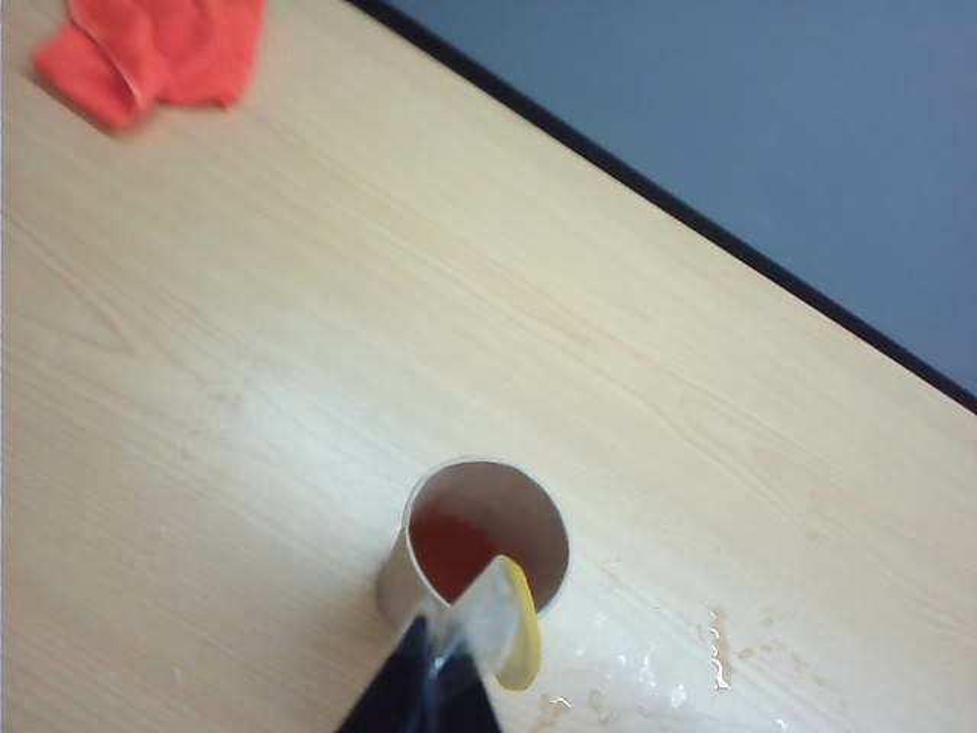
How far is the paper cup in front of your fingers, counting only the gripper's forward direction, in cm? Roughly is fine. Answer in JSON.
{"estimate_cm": 20}
